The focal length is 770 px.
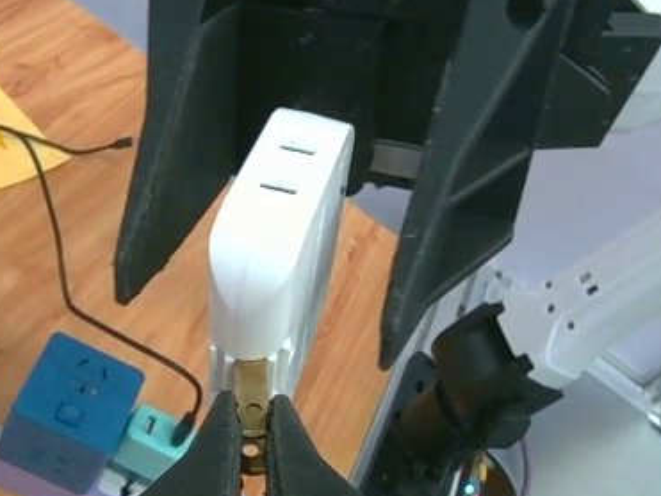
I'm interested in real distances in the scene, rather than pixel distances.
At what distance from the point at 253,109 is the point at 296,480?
0.141m

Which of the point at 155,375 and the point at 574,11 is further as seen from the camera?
the point at 155,375

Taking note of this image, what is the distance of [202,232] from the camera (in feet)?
2.245

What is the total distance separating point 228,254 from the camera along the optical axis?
13.3 cm

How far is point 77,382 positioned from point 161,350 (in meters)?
0.162

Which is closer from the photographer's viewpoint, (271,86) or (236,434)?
(236,434)

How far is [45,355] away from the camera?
1.344 feet

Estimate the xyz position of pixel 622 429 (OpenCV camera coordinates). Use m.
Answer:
(0.304, 0.191, 0.824)

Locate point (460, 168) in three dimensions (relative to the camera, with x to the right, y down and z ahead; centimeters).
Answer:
(2.7, -1.6, 16.6)

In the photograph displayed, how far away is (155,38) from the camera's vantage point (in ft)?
0.575

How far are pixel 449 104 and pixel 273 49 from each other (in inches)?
2.51

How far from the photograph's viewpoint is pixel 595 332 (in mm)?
517

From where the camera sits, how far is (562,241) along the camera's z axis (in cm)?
86.3

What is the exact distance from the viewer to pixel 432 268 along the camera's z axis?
0.165 meters

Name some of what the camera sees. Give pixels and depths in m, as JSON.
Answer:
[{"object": "plug", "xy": [277, 241], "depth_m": 0.134}]

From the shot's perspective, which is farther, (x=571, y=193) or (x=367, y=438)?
(x=571, y=193)

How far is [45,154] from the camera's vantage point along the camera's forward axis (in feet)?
2.109

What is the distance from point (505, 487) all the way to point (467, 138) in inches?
22.34
